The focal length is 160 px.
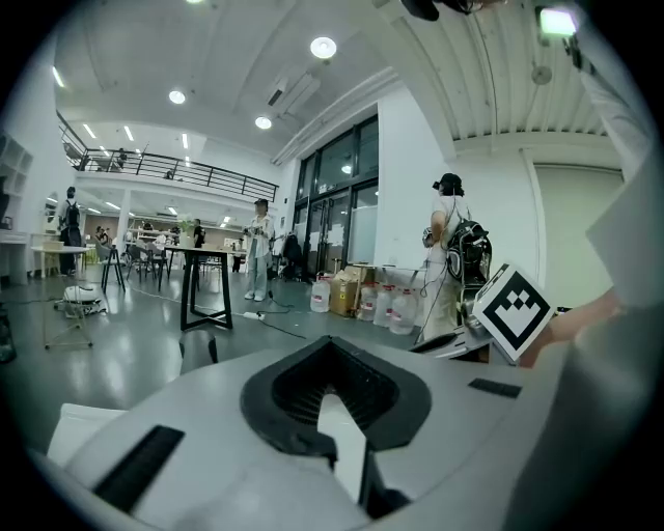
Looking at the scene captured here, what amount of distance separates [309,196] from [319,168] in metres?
1.070

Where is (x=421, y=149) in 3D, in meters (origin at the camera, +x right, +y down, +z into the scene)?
(1.523, -1.763, 1.965)

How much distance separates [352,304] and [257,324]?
1260 mm

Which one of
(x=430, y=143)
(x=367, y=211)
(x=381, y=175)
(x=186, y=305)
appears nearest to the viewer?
(x=186, y=305)

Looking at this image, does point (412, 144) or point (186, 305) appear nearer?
point (186, 305)

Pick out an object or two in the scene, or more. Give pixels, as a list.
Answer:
- backpack [452, 259]

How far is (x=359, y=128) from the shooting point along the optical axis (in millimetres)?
3439

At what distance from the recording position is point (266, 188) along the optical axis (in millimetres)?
5618

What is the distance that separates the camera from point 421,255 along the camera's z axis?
78.00 inches

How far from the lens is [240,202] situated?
4.958 metres

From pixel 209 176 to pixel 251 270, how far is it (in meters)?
4.560

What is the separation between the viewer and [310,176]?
4.878m

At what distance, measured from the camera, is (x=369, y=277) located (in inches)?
91.51

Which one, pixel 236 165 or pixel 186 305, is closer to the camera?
pixel 186 305

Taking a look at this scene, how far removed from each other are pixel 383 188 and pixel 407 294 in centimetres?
184.7

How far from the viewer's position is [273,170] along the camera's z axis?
18.824ft

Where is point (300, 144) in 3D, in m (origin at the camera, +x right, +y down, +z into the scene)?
(-0.927, -3.966, 4.622)

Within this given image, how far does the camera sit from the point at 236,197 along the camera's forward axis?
4798mm
